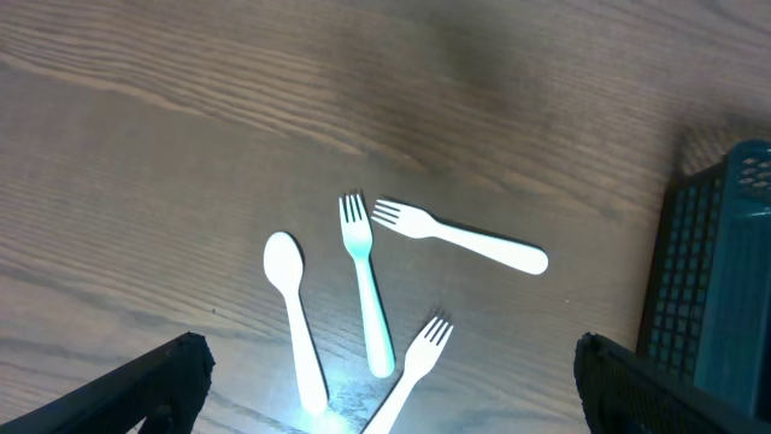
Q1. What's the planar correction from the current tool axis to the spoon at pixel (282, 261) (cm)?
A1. left: 9.5 cm / down: 11.7 cm

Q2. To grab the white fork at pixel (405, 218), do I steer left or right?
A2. right

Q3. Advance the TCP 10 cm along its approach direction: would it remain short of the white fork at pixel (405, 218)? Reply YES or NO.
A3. YES

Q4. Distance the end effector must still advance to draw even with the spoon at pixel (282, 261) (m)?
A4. about 0.227 m

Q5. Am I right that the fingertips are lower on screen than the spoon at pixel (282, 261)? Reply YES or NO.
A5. YES

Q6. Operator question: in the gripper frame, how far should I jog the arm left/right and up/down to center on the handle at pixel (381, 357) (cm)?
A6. left: 0.6 cm / down: 18.5 cm

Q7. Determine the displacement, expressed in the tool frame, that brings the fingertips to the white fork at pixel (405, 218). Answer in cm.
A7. right: 1.5 cm / down: 8.5 cm / forward: 24.7 cm

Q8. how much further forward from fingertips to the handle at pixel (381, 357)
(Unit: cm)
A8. about 18.0 cm

